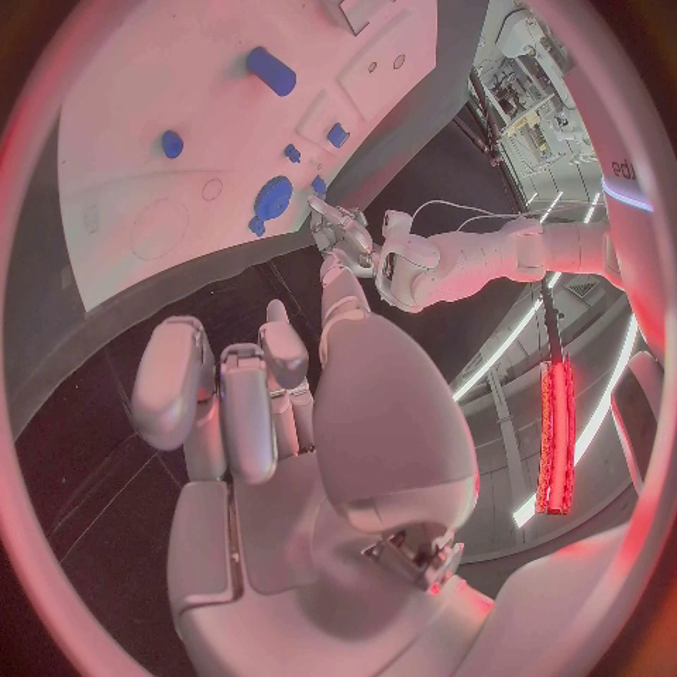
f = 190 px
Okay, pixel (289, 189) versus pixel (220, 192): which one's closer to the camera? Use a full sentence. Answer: Of pixel (289, 189) and pixel (220, 192), the one in front from the camera's view is pixel (220, 192).
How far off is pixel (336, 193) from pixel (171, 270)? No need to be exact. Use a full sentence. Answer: In the real scene, pixel (171, 270) and pixel (336, 193) are separated by 37 cm, point to point.
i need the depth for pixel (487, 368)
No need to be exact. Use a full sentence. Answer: From the lens, pixel (487, 368) is about 189 cm away.
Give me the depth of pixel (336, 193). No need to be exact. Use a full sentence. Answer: The distance between the lens and pixel (336, 193) is 40 cm.
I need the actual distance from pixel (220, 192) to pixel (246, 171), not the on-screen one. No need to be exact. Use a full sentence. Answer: Measured point to point, pixel (220, 192) and pixel (246, 171) are 3 cm apart.
